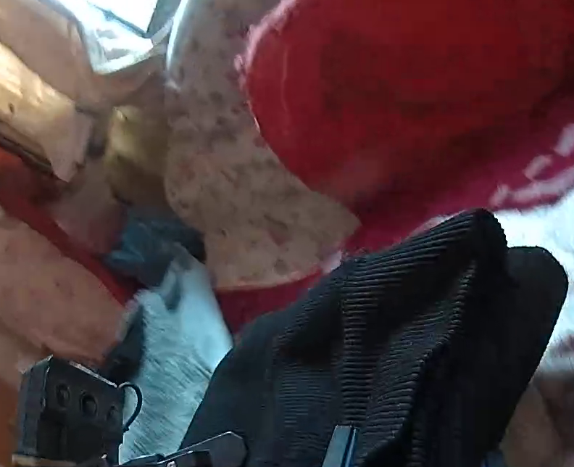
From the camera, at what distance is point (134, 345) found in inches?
26.17

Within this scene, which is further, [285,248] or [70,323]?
[70,323]

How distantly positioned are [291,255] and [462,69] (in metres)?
0.48

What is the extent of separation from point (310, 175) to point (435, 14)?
0.24 m

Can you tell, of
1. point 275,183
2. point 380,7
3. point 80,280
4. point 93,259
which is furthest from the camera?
point 80,280

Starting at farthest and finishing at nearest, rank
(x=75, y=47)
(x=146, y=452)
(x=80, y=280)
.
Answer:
(x=80, y=280) > (x=75, y=47) > (x=146, y=452)

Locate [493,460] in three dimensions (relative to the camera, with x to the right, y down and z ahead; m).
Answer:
(0.046, 0.052, 0.086)

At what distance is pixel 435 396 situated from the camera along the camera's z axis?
0.315ft

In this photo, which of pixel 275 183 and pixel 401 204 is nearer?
pixel 401 204

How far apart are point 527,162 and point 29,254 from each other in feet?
5.23

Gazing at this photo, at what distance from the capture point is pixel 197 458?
19.6 centimetres

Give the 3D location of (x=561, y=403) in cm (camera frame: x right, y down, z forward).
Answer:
(9.0, 5.5, 12.1)

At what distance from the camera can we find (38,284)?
1513 millimetres

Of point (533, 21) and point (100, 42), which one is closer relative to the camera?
point (533, 21)

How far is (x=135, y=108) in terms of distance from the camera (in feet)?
3.36

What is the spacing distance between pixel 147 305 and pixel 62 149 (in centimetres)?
79.4

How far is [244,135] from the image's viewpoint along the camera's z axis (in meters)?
0.82

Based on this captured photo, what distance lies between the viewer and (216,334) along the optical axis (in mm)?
657

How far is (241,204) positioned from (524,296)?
0.77 m

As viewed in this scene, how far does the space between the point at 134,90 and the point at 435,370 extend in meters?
1.02

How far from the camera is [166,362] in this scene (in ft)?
2.08

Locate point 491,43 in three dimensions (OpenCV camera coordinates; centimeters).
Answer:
(15.4, -16.6, 32.2)

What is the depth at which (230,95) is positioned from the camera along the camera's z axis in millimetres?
787
